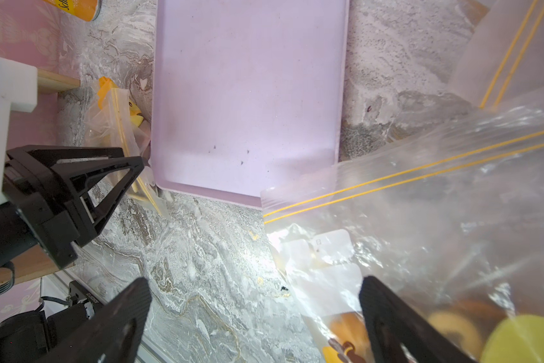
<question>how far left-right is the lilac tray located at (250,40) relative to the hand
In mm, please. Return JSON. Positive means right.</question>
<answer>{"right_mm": -4}</answer>
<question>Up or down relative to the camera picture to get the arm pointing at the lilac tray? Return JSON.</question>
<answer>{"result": "up"}</answer>
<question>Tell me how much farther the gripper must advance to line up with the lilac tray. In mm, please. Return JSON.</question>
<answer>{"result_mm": 220}</answer>
